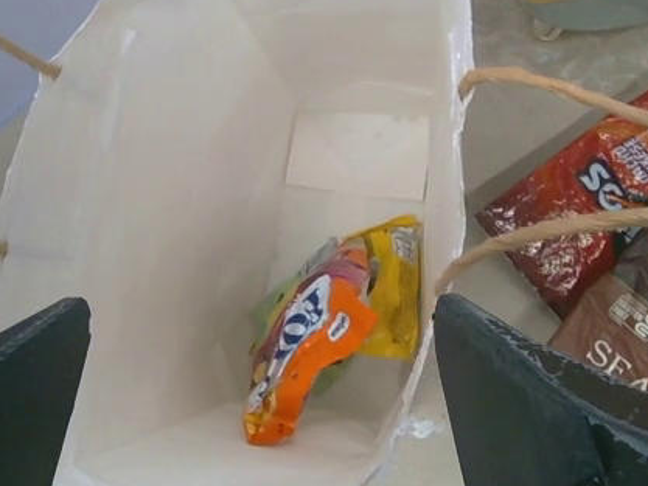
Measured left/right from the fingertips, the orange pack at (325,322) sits 28 mm right.
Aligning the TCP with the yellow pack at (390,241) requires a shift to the right.
